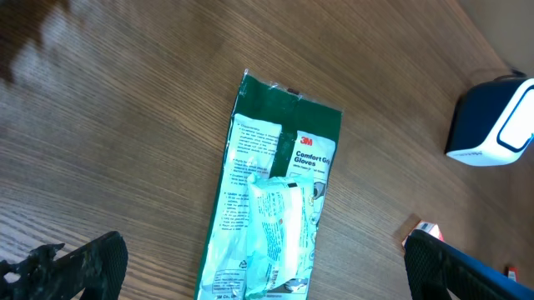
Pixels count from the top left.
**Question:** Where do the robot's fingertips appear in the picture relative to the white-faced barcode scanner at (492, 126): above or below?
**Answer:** below

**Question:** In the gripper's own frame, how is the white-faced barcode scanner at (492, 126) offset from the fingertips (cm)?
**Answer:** right 29.9 cm, down 5.5 cm, forward 26.3 cm

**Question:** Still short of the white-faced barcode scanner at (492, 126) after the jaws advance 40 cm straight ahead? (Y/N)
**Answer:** N

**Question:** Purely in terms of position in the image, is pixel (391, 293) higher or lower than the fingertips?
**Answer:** lower

